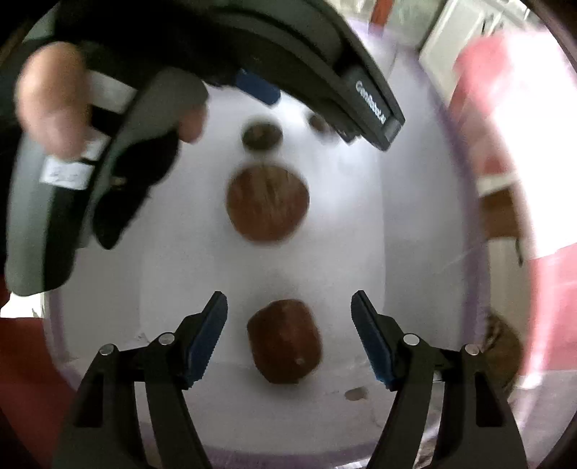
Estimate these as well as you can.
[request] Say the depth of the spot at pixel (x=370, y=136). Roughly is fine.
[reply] The camera sees the spot at pixel (x=370, y=136) at a depth of 0.09m.
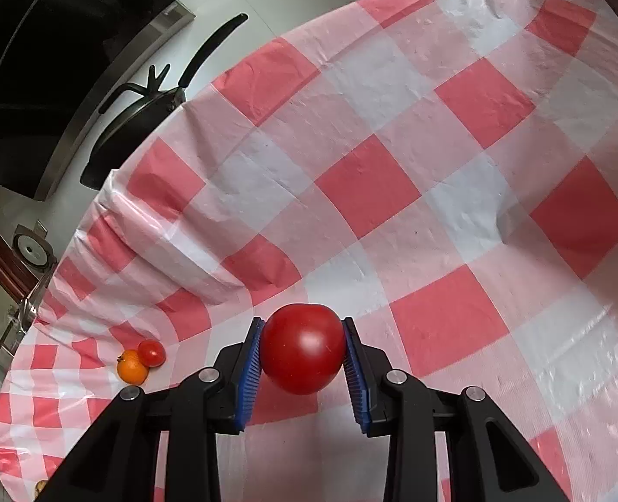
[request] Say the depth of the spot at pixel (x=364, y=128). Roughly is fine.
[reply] The camera sees the spot at pixel (x=364, y=128) at a depth of 0.16m.
